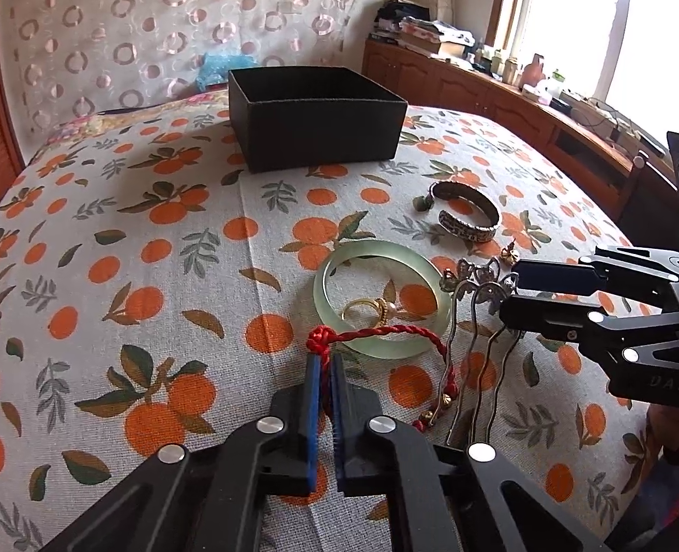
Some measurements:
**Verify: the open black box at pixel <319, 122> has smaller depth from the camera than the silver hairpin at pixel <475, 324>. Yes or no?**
No

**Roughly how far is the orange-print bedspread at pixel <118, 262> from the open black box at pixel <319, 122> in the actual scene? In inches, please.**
6.5

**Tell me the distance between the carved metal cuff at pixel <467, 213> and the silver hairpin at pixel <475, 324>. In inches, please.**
4.2

